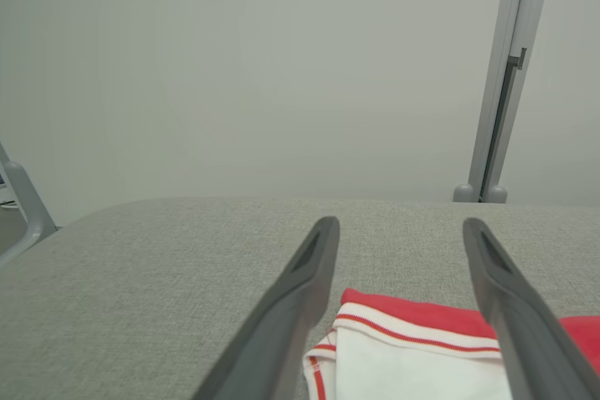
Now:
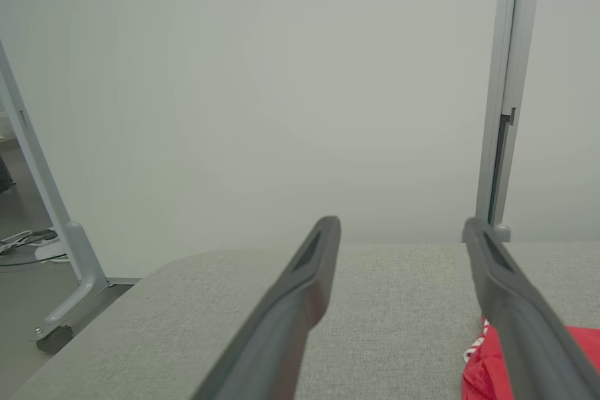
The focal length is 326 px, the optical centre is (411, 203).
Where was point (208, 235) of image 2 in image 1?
[165, 183]
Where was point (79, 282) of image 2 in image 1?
[26, 231]
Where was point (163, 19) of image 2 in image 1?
out of view
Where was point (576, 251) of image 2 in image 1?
[590, 217]
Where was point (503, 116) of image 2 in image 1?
[511, 58]
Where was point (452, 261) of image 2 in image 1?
[441, 222]
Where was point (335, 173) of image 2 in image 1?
[311, 116]
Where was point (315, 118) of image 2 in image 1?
[287, 46]
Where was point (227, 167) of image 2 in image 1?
[183, 103]
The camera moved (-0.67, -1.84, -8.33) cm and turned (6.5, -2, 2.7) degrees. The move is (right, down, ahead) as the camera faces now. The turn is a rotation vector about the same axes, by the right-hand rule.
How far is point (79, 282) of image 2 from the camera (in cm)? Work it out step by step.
In image 1: (26, 231)
Lens distortion: too large to triangulate
Depth ≈ 84.1 cm
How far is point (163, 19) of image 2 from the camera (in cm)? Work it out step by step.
In image 1: out of view, so can't triangulate
Depth ≈ 59.6 cm
